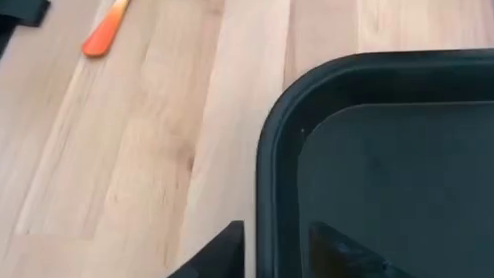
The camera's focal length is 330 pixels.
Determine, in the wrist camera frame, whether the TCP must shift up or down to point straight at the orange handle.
up
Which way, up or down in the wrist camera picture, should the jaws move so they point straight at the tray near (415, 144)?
up
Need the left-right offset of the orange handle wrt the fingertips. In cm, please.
11.6 centimeters left
